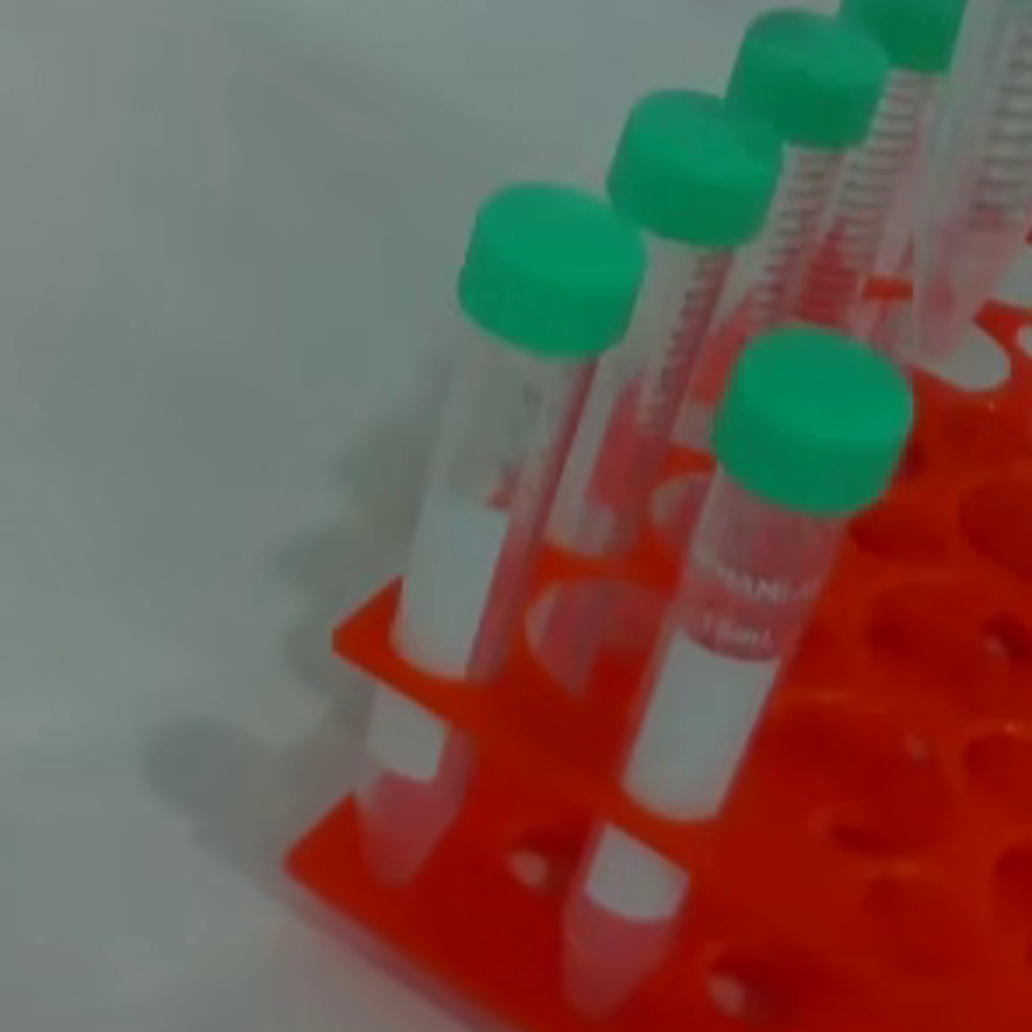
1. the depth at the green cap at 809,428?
Around 22.5 cm
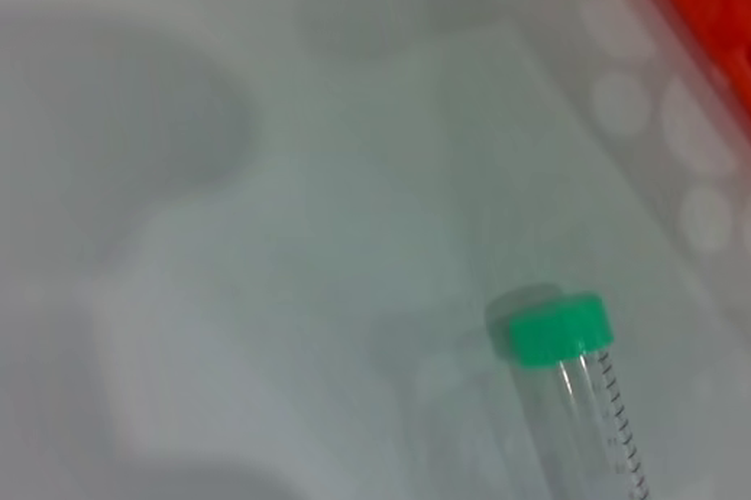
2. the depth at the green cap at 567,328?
Around 18.5 cm
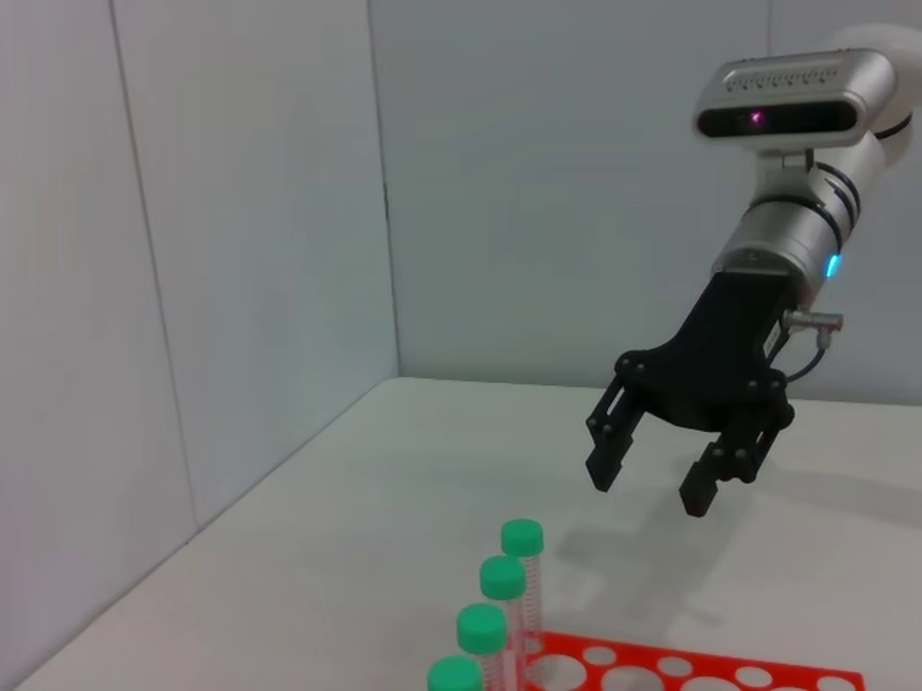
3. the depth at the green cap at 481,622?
Around 35.9 cm
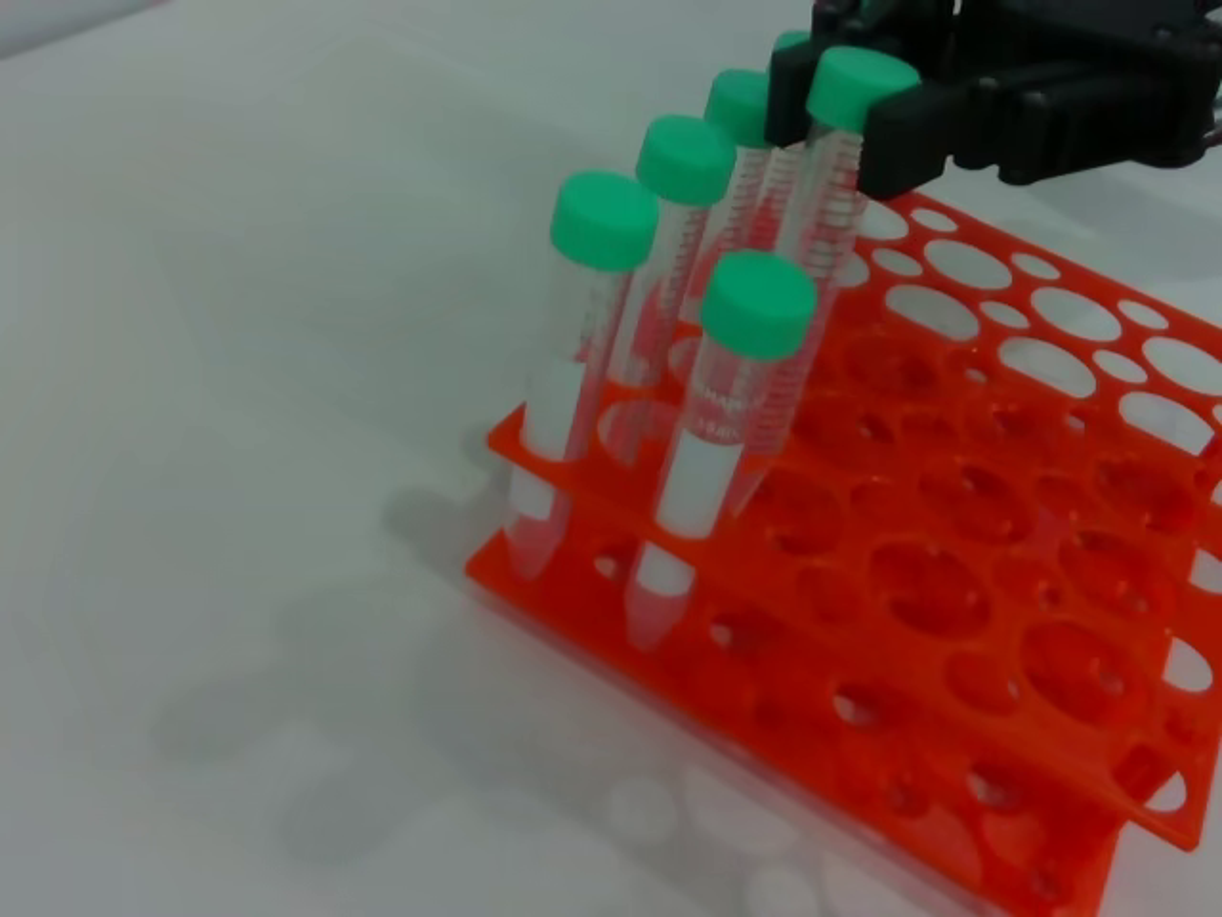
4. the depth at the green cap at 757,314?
Around 21.1 cm
